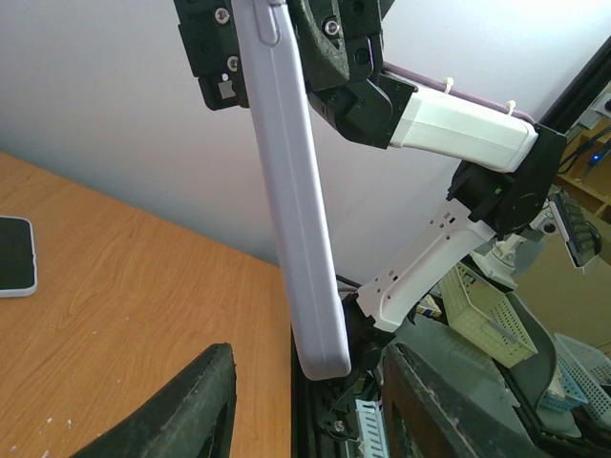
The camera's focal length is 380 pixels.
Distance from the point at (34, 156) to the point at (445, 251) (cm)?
76.4
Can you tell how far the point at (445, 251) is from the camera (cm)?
46.2
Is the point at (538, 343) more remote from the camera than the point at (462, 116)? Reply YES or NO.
YES
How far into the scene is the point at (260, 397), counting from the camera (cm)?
50.8
